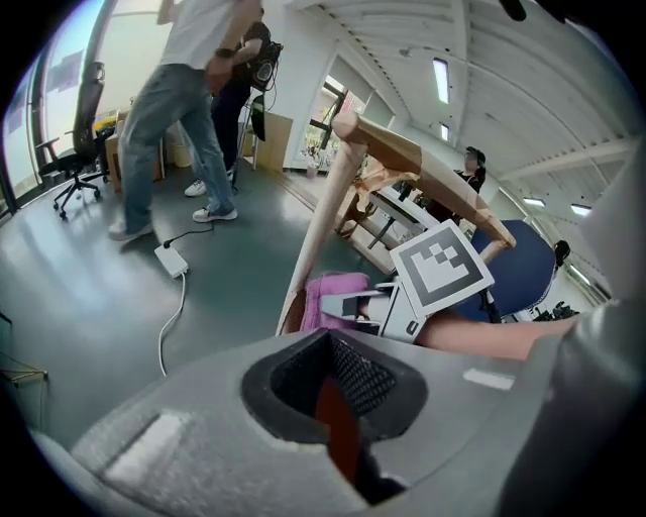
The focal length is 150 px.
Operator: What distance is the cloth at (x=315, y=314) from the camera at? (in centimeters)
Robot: 20.3
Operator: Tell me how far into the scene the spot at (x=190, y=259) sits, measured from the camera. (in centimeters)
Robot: 60.4
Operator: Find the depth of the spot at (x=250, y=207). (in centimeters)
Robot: 106.7
